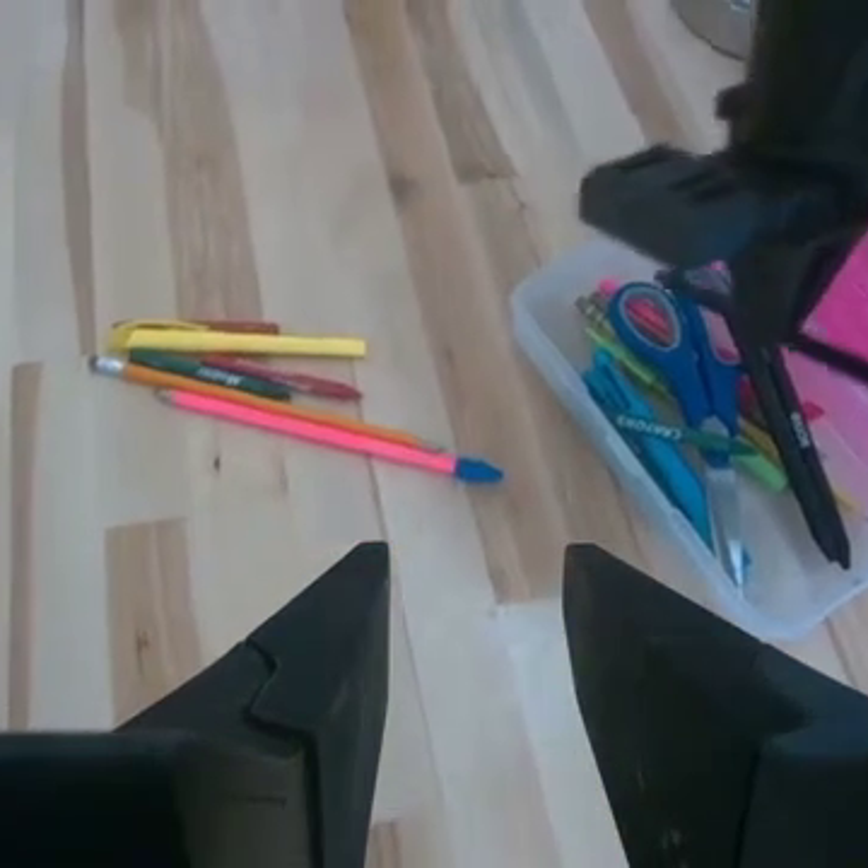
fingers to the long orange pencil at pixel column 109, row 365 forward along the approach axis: 30.3 centimeters.
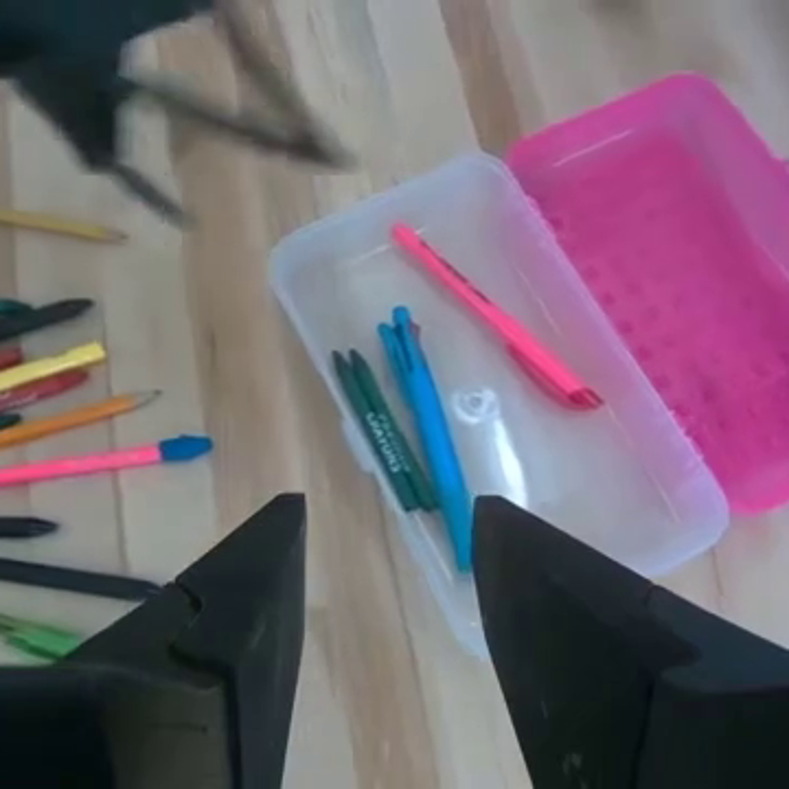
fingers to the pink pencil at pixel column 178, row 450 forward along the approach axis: 21.5 centimeters.
